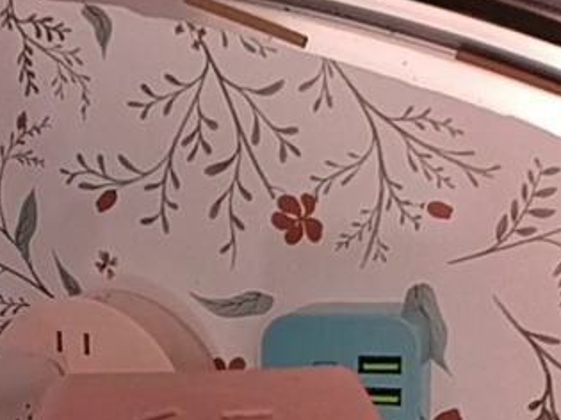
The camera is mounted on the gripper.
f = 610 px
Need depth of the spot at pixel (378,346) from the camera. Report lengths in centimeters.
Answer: 17.0 cm.
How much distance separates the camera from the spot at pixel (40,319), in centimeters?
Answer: 21.5 cm.
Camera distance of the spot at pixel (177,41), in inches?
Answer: 9.1 in.
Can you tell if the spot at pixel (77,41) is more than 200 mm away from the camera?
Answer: Yes.
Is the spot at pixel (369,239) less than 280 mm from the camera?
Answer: Yes.
